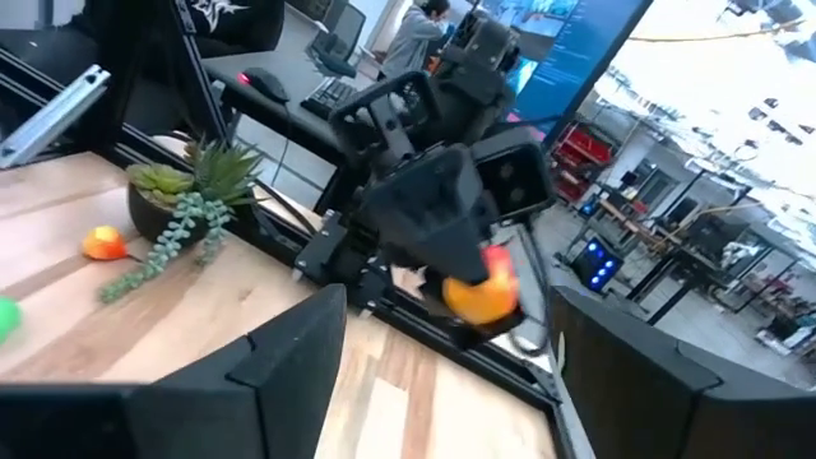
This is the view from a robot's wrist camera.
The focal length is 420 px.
To reach the leafy plant near [162, 182], the hand has to go left.
Moving straight along its axis, the tool tip reaches the level of the leafy plant near [162, 182] after 32.9 centimetres.
